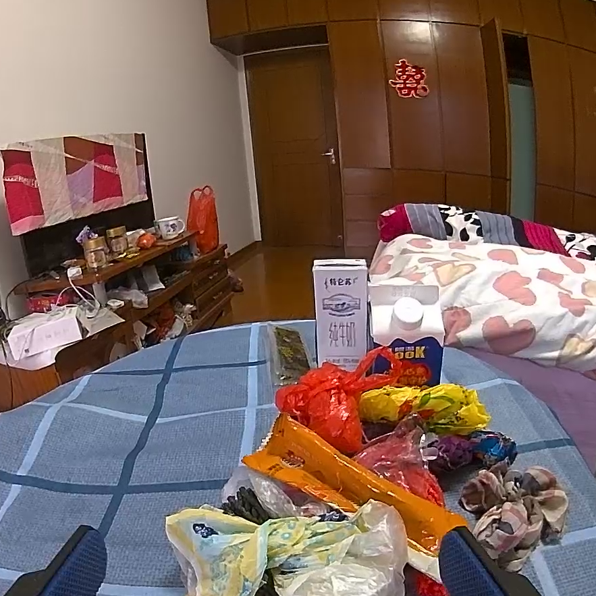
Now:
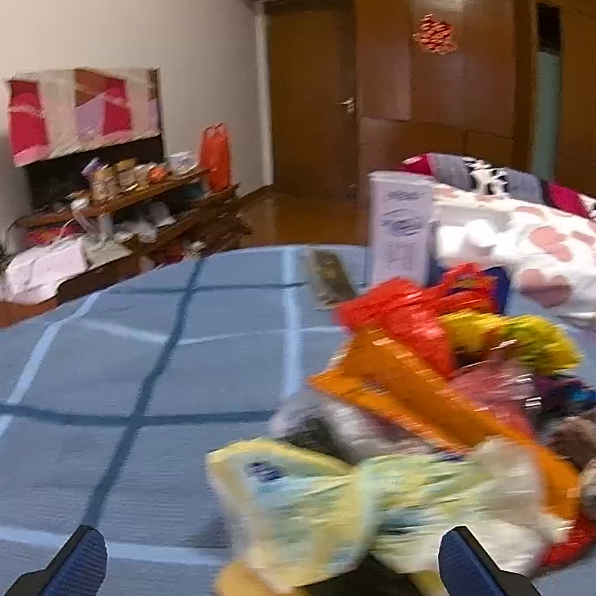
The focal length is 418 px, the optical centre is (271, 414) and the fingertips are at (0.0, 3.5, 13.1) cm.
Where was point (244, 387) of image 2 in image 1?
[208, 459]
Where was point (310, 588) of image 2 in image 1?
out of view
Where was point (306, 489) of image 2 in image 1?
[228, 542]
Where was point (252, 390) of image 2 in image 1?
[215, 462]
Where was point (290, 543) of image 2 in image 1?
[217, 580]
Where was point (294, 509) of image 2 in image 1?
[221, 557]
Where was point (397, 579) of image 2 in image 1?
out of view
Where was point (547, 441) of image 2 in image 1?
[463, 493]
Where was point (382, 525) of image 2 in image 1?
[273, 568]
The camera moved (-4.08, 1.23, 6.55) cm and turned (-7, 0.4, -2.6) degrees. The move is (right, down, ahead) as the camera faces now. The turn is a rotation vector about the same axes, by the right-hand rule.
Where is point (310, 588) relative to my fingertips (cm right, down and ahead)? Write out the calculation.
Match in image 1: out of view, so can't triangulate
Depth: about 15.5 cm
Right of the camera: about 1.5 cm
Down from the camera: about 6.9 cm
From the fingertips = (right, down, depth) - fingertips = (1.5, 6.9, 15.5) - (0.0, 3.5, 13.1) = (1.5, 3.4, 2.4) cm
Would the fingertips close on that exact spot? no
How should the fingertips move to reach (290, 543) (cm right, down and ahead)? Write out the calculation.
Match in image 1: (217, 580)
Lens distortion: too large to triangulate
Depth: about 15.1 cm
Right of the camera = (x - centre x) * depth / focal length = (290 - 271) * 15.1 / 418 = 0.7 cm
Down from the camera = (y - centre y) * depth / focal length = (543 - 414) * 15.1 / 418 = 4.7 cm
From the fingertips = (right, down, depth) - fingertips = (0.7, 4.7, 15.1) - (0.0, 3.5, 13.1) = (0.7, 1.2, 2.0) cm
Would the fingertips close on that exact spot? no
